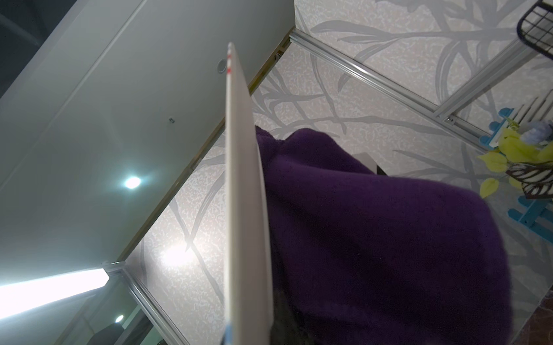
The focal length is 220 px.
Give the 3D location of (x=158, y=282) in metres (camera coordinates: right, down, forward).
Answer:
(-0.417, 0.362, 0.745)

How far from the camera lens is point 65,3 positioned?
115.3 cm

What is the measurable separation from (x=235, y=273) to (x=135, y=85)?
189.8cm

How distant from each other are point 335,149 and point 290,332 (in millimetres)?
115

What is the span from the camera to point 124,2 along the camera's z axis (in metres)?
1.217

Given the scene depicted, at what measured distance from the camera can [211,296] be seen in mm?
719

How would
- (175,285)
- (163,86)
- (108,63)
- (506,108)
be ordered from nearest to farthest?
(506,108) < (175,285) < (108,63) < (163,86)

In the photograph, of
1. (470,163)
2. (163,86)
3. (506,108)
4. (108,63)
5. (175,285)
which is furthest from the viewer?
(163,86)

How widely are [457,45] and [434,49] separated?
47 millimetres

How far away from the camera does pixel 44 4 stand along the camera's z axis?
1.188 m

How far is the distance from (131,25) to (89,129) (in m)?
0.720

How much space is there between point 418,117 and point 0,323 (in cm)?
113.6

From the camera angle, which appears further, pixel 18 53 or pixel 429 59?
pixel 18 53

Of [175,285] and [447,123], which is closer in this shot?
[447,123]

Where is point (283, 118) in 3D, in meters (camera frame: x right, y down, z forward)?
(0.022, -0.180, 0.799)

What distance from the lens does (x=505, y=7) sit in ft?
1.399

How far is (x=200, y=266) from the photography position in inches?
29.18

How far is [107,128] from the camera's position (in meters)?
1.547

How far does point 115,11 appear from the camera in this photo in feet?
3.970

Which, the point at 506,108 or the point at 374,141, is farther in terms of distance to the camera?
the point at 374,141

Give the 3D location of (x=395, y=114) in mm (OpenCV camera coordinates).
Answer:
(377, -174, 740)

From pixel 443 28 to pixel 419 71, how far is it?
128 millimetres

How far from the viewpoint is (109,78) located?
4.506 feet
